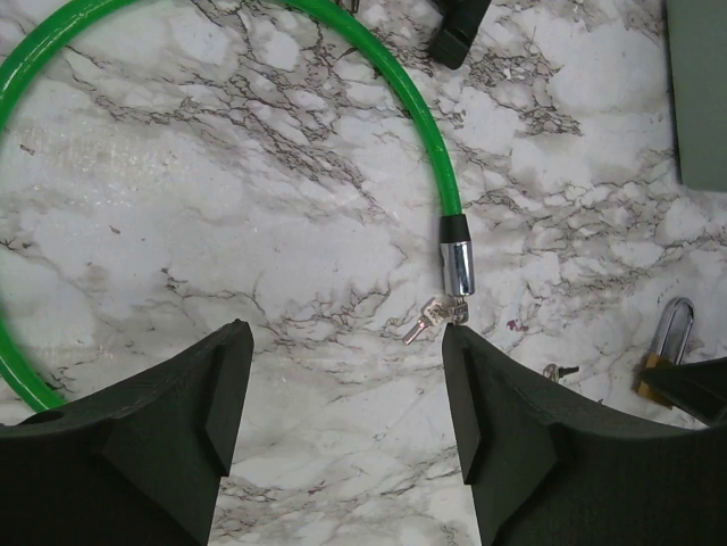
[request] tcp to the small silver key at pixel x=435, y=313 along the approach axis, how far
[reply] 114 millimetres
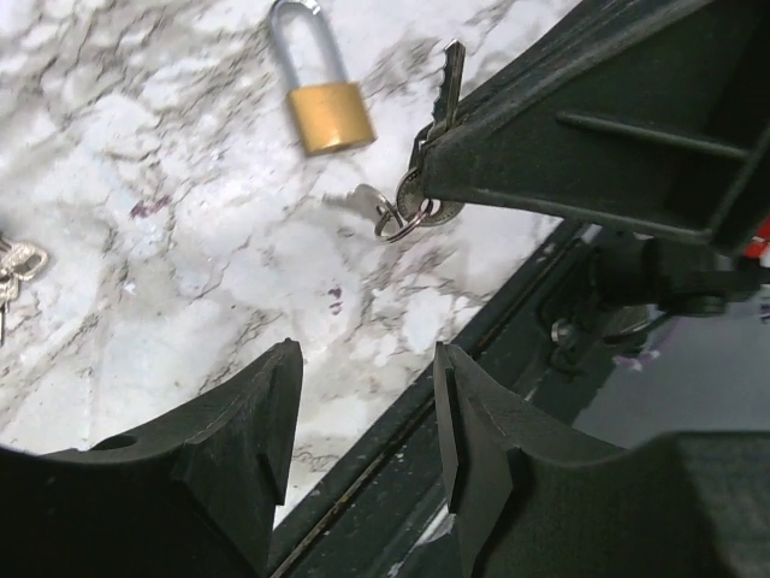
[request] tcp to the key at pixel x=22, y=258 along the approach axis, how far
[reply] 95 millimetres
